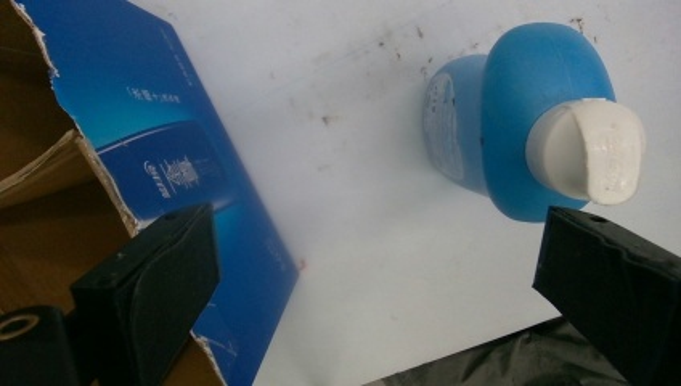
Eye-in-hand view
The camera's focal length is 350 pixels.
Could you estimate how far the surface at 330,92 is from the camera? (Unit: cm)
Depth: 29.4 centimetres.
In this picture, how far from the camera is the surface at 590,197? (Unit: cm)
Somewhere near 10.8 centimetres.
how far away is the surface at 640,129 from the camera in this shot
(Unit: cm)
10.7 centimetres from the camera.
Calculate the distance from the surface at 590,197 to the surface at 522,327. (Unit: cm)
My estimate is 27.7 centimetres.
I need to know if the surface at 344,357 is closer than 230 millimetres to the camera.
No
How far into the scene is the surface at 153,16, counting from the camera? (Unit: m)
About 0.261 metres from the camera.
